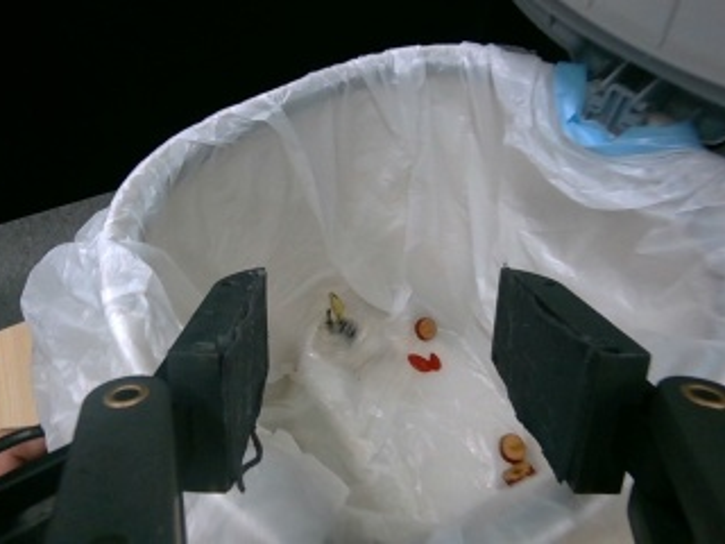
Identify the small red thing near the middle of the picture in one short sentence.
It is a small, bright red scrap lying on the white bag.

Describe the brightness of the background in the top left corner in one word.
Dark

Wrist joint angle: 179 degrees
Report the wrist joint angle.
179 degrees

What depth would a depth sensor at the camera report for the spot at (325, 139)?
23.1 cm

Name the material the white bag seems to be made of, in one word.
Plastic

